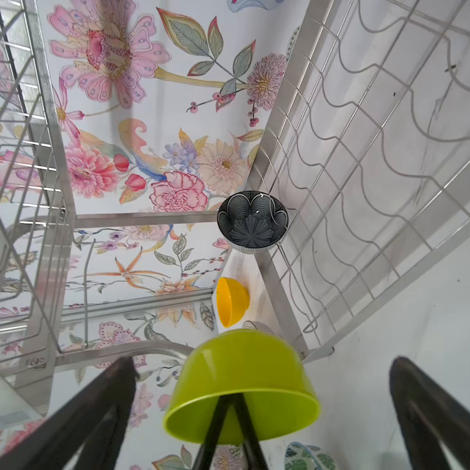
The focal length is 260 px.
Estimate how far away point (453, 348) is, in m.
0.239
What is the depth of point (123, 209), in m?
0.596
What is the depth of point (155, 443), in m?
0.703
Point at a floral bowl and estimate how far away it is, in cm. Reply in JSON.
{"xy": [251, 216], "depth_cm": 46.6}
